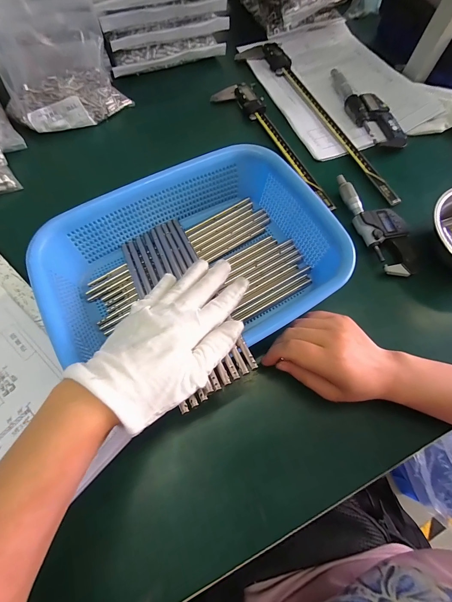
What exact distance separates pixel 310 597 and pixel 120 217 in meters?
0.439

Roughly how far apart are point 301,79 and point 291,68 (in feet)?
0.112

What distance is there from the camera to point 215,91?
18.43 inches

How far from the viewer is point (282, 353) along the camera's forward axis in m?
0.262

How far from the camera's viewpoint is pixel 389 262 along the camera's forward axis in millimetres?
364

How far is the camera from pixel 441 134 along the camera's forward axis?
43.4 cm

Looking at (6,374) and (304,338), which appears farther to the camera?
(6,374)

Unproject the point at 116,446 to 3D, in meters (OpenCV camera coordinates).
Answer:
(-0.101, 0.135, 0.263)

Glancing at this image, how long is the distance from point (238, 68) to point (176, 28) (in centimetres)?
11.1

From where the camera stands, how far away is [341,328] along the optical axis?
0.259 metres

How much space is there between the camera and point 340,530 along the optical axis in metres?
0.318

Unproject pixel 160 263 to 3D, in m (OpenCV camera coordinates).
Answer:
(-0.072, -0.041, 0.315)

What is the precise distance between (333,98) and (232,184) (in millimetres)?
254

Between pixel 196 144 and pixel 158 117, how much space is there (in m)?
0.075

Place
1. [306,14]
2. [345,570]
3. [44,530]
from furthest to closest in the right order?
[306,14]
[345,570]
[44,530]

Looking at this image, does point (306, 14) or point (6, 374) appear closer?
point (6, 374)

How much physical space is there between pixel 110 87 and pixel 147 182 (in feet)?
0.792

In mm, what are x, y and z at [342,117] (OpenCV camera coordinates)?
(178, -281, 437)

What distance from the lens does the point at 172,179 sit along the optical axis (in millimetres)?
324

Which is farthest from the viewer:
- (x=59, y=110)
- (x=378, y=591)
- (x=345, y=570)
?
(x=59, y=110)

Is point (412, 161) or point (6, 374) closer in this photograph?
point (6, 374)

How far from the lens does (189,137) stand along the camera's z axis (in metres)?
0.459

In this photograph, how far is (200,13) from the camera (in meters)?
0.438
